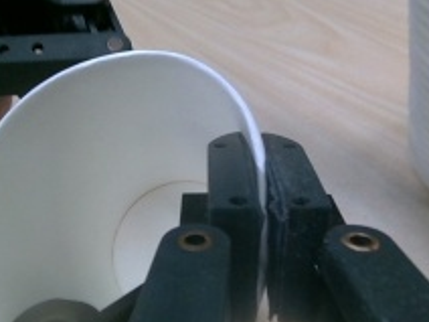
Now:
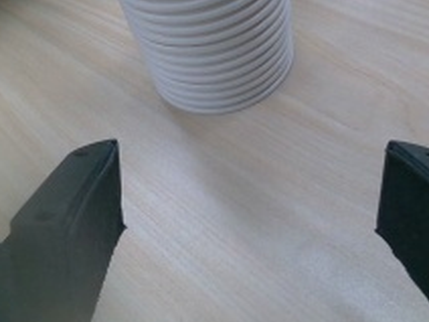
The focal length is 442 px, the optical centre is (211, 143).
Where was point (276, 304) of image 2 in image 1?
out of view
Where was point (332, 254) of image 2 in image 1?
out of view
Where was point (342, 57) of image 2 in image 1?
out of view
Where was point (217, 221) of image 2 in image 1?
out of view
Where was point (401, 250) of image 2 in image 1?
on the gripper
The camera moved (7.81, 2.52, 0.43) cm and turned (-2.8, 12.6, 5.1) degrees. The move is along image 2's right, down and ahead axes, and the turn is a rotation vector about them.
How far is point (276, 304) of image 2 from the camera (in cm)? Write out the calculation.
Match in image 1: out of view, so can't triangulate
Estimated depth ≈ 15.0 cm
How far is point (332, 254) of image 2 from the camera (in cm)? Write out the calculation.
Match in image 1: out of view, so can't triangulate
Estimated depth ≈ 15.6 cm
